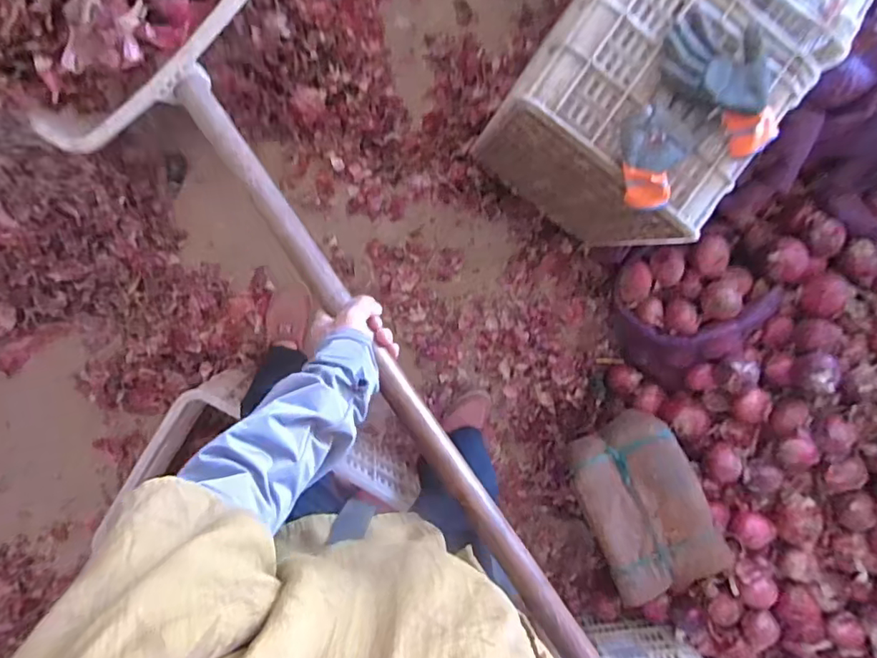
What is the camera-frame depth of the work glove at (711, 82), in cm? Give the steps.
Edges: (749, 24), (749, 156)
True span across the line of sight ≈ 18.3 cm
Span in the image = 156 − 24 = 132 px
Focal length ≈ 560 px
Depth = focal length × true span ÷ span in the image = 560 × 18.3 ÷ 132 = 77.6 cm
